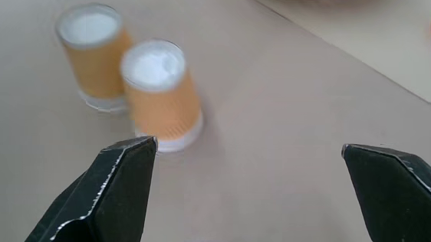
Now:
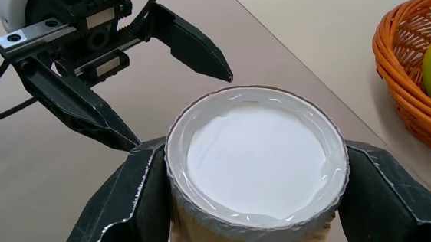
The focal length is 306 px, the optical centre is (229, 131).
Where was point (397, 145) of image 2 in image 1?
out of view
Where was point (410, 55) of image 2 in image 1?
out of view
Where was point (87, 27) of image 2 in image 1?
out of view
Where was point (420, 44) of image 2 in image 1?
out of view
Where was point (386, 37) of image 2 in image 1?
out of view
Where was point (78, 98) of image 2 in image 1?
out of view
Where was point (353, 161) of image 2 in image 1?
on the gripper
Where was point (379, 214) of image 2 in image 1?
on the gripper
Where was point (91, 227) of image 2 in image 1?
on the gripper
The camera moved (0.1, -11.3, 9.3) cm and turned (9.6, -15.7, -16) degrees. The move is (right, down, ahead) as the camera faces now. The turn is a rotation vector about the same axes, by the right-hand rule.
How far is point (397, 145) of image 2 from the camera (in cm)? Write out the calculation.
Match in image 1: out of view, so can't triangulate
Depth ≈ 32.4 cm
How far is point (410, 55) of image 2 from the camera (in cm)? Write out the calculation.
Match in image 1: out of view, so can't triangulate
Depth ≈ 37.2 cm
